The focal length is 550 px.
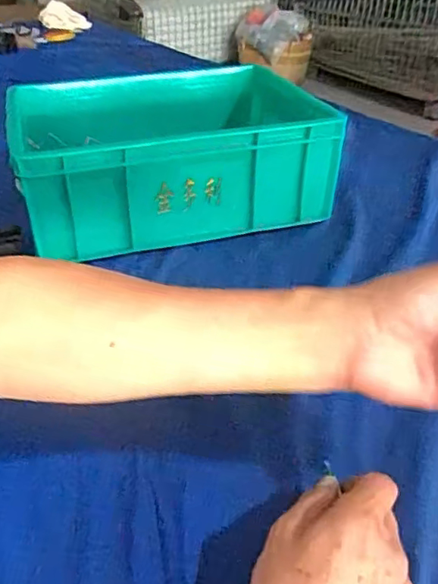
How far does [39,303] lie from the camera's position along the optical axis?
12.68 inches

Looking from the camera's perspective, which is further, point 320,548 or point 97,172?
point 97,172

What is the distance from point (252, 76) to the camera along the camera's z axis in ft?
2.837

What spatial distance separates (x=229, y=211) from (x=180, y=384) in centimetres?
40.0

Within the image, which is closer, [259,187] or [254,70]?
[259,187]

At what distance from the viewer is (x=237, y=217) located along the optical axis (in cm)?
70.9

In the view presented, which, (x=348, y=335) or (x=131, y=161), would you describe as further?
(x=131, y=161)

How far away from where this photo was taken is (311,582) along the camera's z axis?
29.7 centimetres

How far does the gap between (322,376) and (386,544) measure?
0.097 meters

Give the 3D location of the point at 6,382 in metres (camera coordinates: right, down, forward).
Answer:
(-0.127, 0.055, 0.326)

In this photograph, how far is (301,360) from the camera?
0.330 meters

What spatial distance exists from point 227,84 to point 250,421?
60.8 centimetres

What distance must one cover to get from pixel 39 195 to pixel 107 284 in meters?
0.317

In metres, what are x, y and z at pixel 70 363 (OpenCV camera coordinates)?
(-0.088, 0.043, 0.323)

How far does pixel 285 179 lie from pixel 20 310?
18.11 inches

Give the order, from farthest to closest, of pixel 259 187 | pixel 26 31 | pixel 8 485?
pixel 26 31, pixel 259 187, pixel 8 485

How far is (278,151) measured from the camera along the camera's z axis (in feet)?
2.209

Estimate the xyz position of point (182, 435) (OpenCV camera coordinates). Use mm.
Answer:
(-31, 119, 457)

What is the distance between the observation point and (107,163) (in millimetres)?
607

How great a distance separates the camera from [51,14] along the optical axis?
6.213ft

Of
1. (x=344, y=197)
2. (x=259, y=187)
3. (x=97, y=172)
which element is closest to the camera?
(x=97, y=172)

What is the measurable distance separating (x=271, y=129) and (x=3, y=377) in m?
0.448

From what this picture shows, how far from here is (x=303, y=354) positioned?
0.330m
